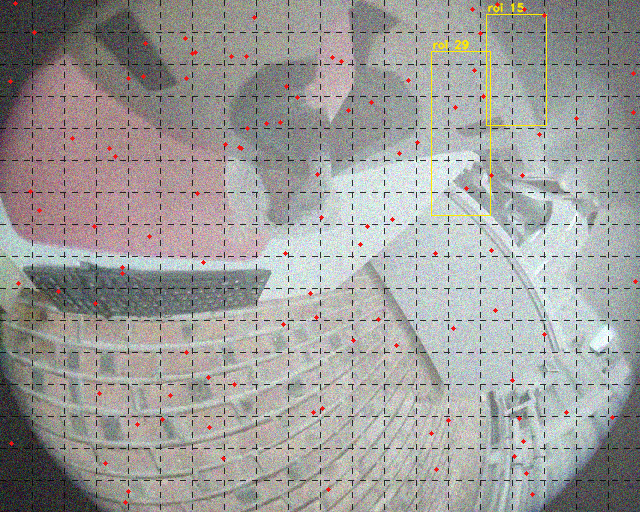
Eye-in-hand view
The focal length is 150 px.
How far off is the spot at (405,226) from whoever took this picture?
38.2 cm
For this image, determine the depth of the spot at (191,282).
17.6 cm
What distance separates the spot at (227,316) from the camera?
29.6 cm
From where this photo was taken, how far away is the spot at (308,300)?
46.8 cm
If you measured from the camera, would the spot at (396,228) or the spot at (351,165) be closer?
the spot at (351,165)
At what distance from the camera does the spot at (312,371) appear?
31.6 cm
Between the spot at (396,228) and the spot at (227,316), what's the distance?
46.3 cm
